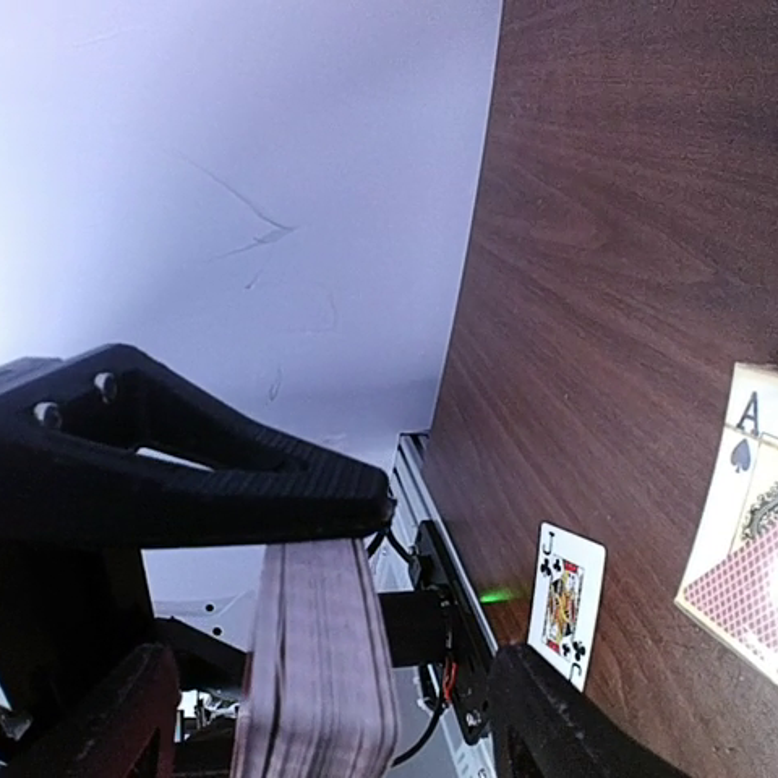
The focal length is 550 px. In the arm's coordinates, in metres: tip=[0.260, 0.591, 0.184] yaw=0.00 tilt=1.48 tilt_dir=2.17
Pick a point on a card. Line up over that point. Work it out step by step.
Card: at (569, 568)
Spot straight below the gripper: (332, 679)
Offset right in the picture: about -0.153 m (as if seen from straight overhead; perspective puts the point's pixel right of the landing spot)
Offset up in the picture: about 0.053 m
Picture right, in the arm's axes = (cos(yaw), sin(yaw)) = (cos(0.00), sin(0.00)) = (1.000, 0.000)
Picture up, in the arm's axes = (-sin(yaw), cos(yaw)) = (0.000, 1.000)
Move = offset right * picture right + offset up * picture up = -0.153 * (1.000, 0.000) + 0.053 * (0.000, 1.000) = (-0.153, 0.053) m
Target = tip + move = (0.260, 0.591) + (-0.153, 0.053) = (0.107, 0.644) m
Length of the move = sqrt((-0.153)^2 + 0.053^2) = 0.162 m
Lined up before moving (within 0.02 m)? 0.162 >= 0.02, so no
